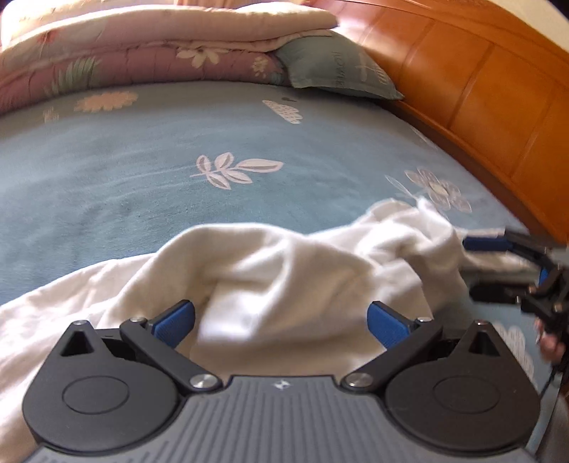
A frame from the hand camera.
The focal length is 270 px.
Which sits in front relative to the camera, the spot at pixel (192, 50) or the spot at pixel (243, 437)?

The spot at pixel (243, 437)

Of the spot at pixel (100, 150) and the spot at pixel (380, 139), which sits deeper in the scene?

The spot at pixel (380, 139)

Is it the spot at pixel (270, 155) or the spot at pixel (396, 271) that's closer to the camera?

The spot at pixel (396, 271)

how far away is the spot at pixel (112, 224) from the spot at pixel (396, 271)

24.8 centimeters

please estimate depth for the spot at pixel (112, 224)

21.8 centimeters

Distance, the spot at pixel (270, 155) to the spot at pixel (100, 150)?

24.9 centimeters

